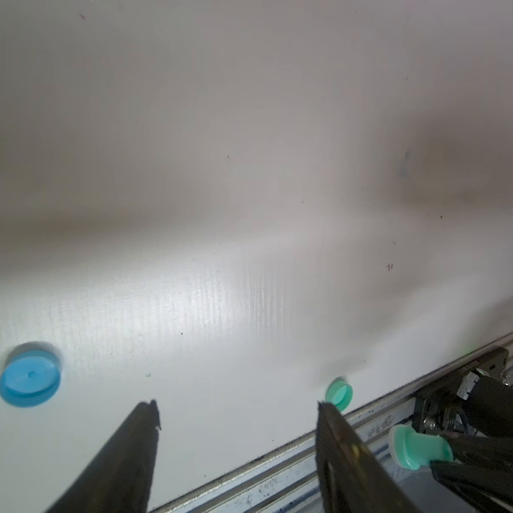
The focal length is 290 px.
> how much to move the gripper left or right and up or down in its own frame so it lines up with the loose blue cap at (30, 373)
105 millimeters to the left, 28 millimeters down.
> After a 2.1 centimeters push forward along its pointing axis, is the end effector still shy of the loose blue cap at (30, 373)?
Yep.
